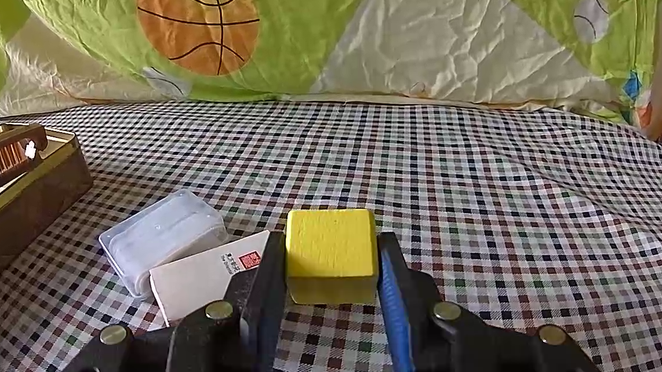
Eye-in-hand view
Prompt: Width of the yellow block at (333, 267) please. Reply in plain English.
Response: About 2.8 cm, judging by the image.

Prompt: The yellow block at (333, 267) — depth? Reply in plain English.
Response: 10.3 cm or so.

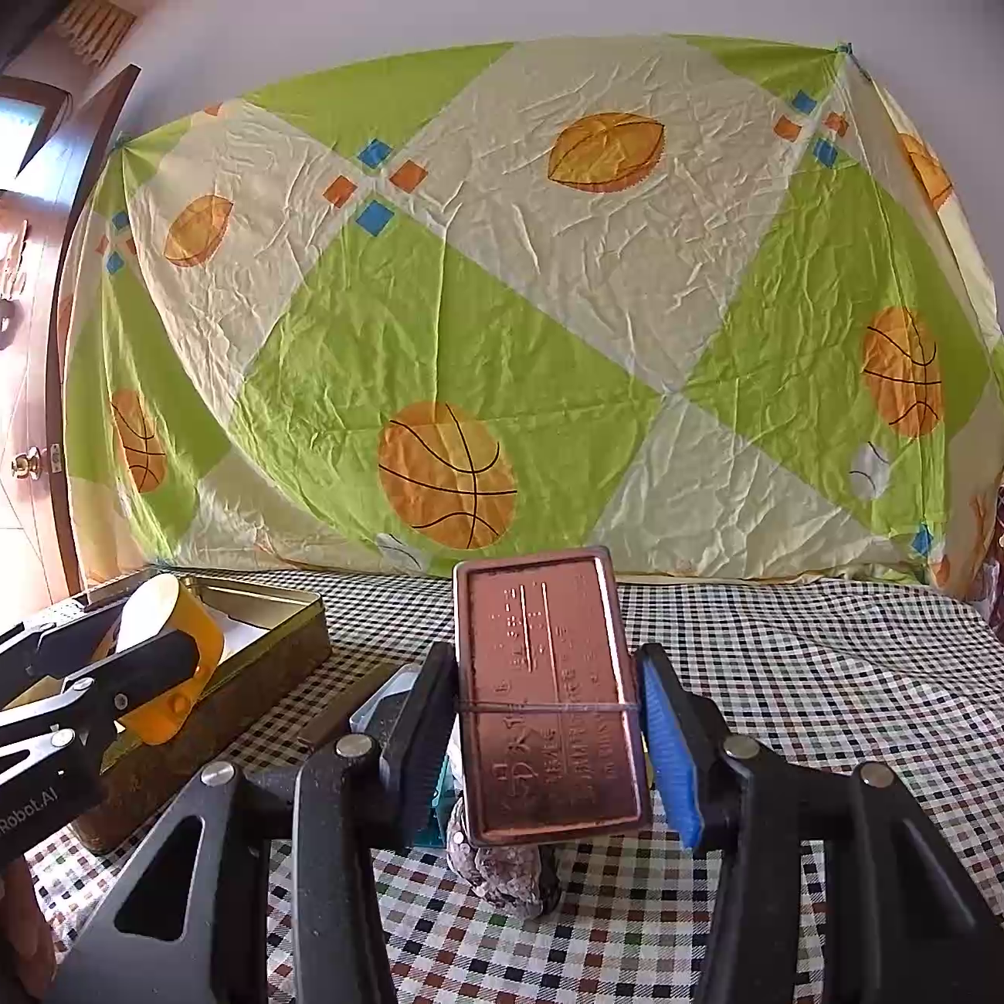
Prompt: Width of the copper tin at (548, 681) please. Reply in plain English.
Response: About 4.1 cm, judging by the image.

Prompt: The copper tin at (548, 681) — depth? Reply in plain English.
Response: 10.7 cm or so.

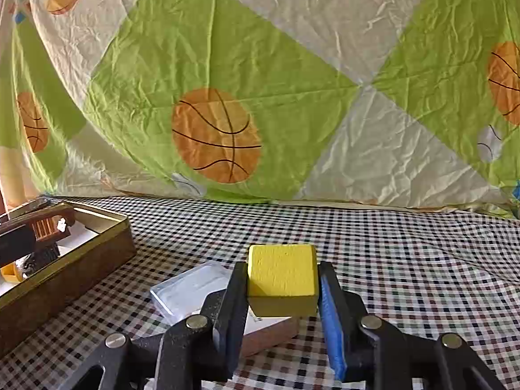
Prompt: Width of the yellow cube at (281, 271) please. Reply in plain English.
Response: About 2.7 cm, judging by the image.

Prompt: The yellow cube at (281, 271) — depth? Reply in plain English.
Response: 10.7 cm or so.

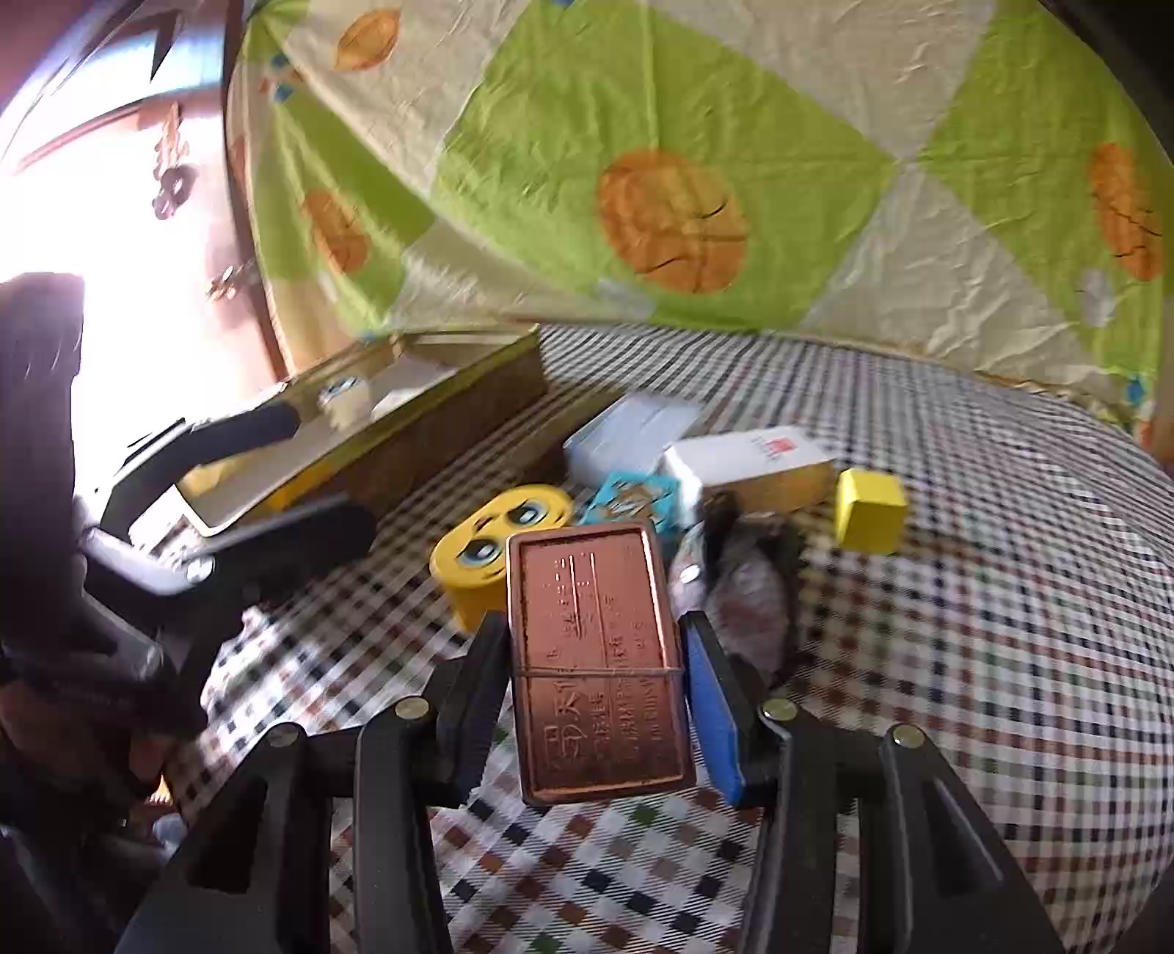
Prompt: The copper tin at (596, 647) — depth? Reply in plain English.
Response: 10.8 cm or so.

